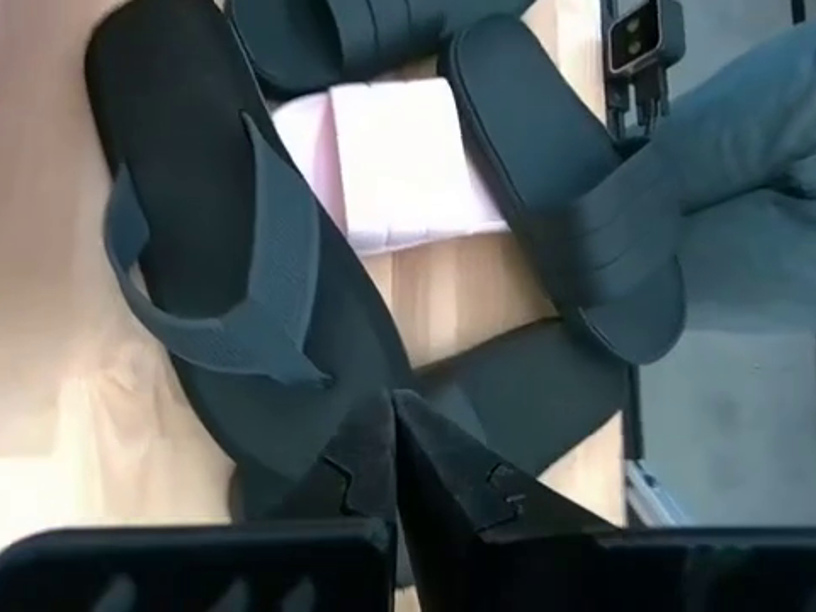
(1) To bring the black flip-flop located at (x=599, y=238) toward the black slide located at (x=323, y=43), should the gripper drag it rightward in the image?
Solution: no
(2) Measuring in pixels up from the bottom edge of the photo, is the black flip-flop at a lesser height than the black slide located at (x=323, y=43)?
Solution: yes
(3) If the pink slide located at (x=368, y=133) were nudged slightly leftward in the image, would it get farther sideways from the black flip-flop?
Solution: yes
